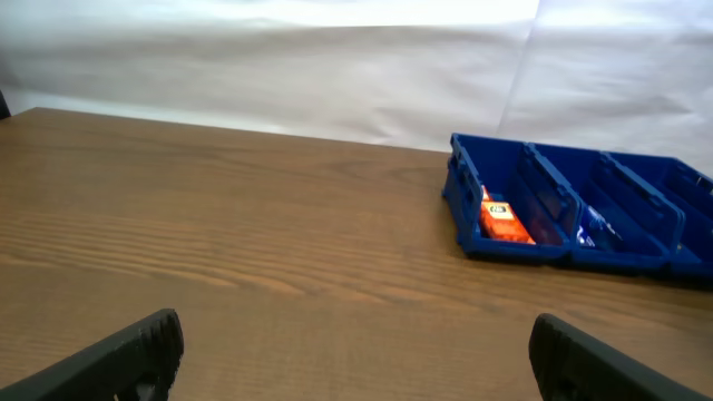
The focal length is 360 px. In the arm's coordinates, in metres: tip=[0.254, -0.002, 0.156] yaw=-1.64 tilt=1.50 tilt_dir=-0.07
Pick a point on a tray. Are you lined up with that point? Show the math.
Tray: at (569, 213)
Going straight down, the gripper lands: below the picture
Offset right in the picture ≈ 0.211 m
Offset up in the picture ≈ 0.246 m
Picture right, in the arm's axes = (cos(yaw), sin(yaw)) = (cos(-1.64), sin(-1.64)) = (-0.069, -0.998)
Picture up, in the arm's axes = (-sin(yaw), cos(yaw)) = (0.998, -0.069)
Move = offset right × picture right + offset up × picture up = 0.211 × (-0.069, -0.998) + 0.246 × (0.998, -0.069) = (0.231, -0.228) m
New position = tip + move = (0.254, -0.002) + (0.231, -0.228) = (0.485, -0.230) m
Distance to move = √(0.231² + (-0.228)²) = 0.325 m
Lined up (within 0.02 m)? 0.325 ≥ 0.02, so no
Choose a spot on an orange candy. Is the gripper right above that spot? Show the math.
Orange candy: at (501, 219)
Going straight down, the gripper lands: below the picture
Offset right in the picture ≈ 0.161 m
Offset up in the picture ≈ 0.269 m
Picture right, in the arm's axes = (cos(yaw), sin(yaw)) = (cos(-1.64), sin(-1.64)) = (-0.069, -0.998)
Picture up, in the arm's axes = (-sin(yaw), cos(yaw)) = (0.998, -0.069)
Move = offset right × picture right + offset up × picture up = 0.161 × (-0.069, -0.998) + 0.269 × (0.998, -0.069) = (0.257, -0.179) m
New position = tip + move = (0.254, -0.002) + (0.257, -0.179) = (0.511, -0.181) m
Distance to move = √(0.257² + (-0.179)²) = 0.313 m
Lined up (within 0.02 m)? 0.313 ≥ 0.02, so no
